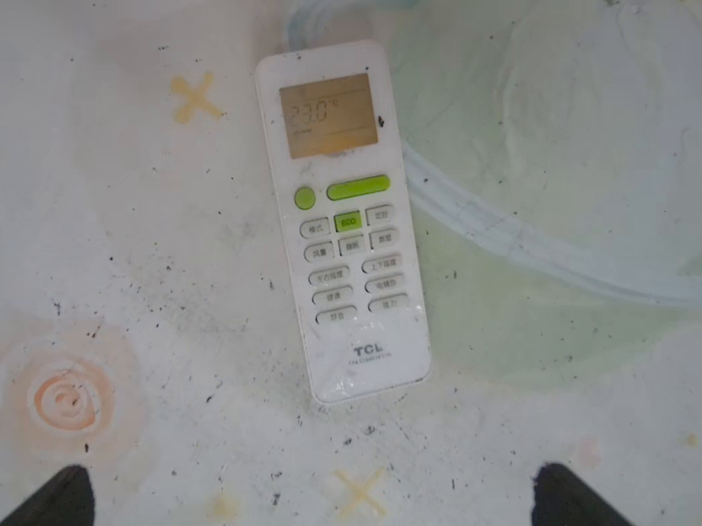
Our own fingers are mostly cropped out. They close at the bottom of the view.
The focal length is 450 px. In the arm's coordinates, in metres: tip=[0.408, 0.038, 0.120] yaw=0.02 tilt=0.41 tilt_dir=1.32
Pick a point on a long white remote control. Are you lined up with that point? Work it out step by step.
Long white remote control: at (321, 89)
Spot straight below the gripper: (283, 337)
Offset right in the image: about 0.015 m
Offset up in the image: about 0.101 m
Image right, in the arm's axes = (cos(yaw), sin(yaw)) = (cos(0.02), sin(0.02)) = (1.000, 0.020)
Image up, in the arm's axes = (-sin(yaw), cos(yaw)) = (-0.020, 1.000)
Move = offset right * image right + offset up * image up = 0.015 * (1.000, 0.020) + 0.101 * (-0.020, 1.000) = (0.013, 0.101) m
Target = tip + move = (0.408, 0.038) + (0.013, 0.101) = (0.421, 0.139) m
Distance to move = sqrt(0.013^2 + 0.101^2) = 0.102 m
Lined up (within 0.02 m)? 0.102 >= 0.02, so no
